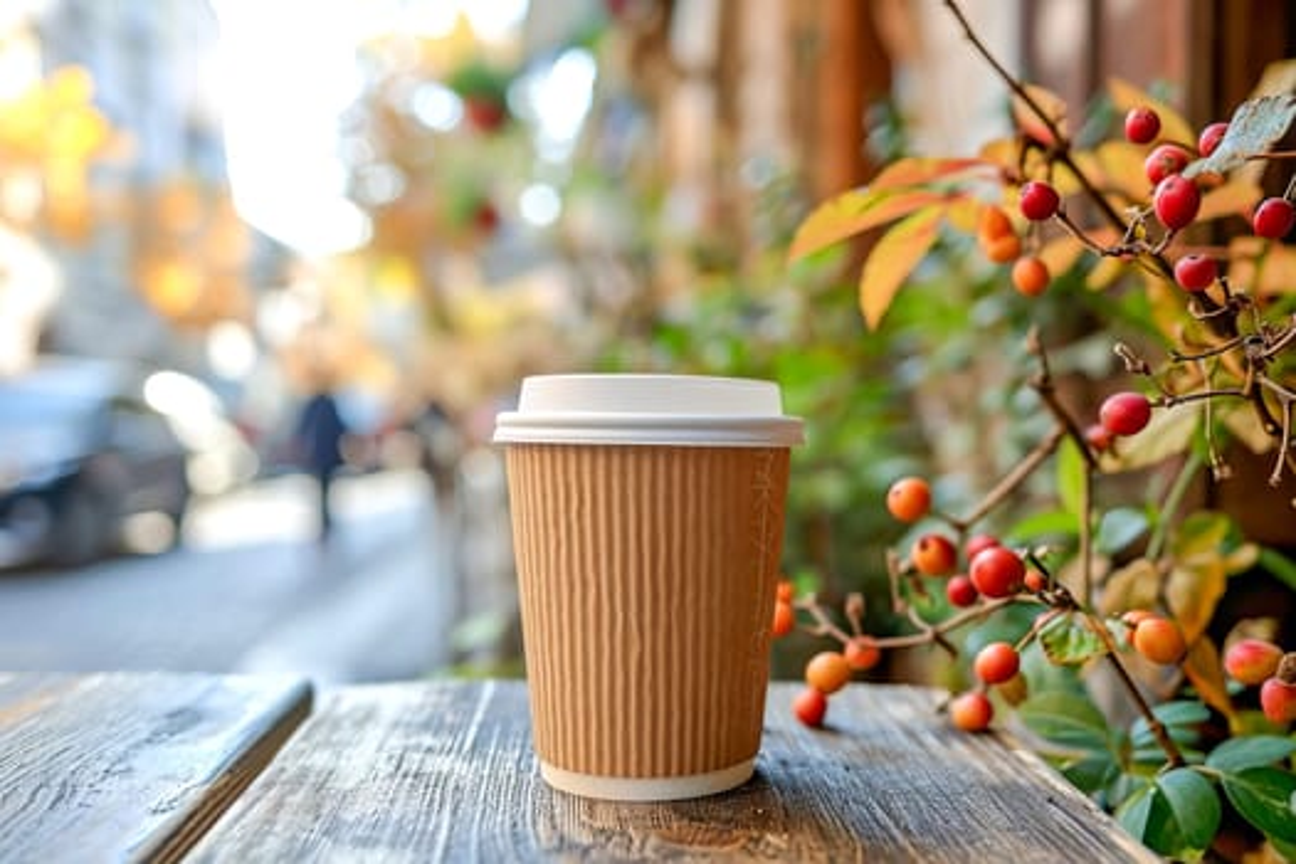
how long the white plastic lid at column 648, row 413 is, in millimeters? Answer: Estimated 83 millimeters.
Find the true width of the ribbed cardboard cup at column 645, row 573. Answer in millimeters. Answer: Close to 71 millimeters.
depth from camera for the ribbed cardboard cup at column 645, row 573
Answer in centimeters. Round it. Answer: That's 44 centimeters.
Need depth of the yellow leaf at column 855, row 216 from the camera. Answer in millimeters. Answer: Roughly 494 millimeters from the viewpoint.
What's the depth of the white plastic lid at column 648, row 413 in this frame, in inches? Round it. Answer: Somewhere near 17 inches.
